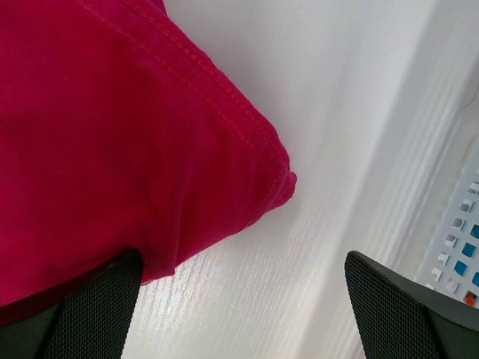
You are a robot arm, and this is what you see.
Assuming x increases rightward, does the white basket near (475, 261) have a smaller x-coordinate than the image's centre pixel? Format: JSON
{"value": "no"}

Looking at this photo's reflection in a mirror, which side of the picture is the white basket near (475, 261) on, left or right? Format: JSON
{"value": "left"}

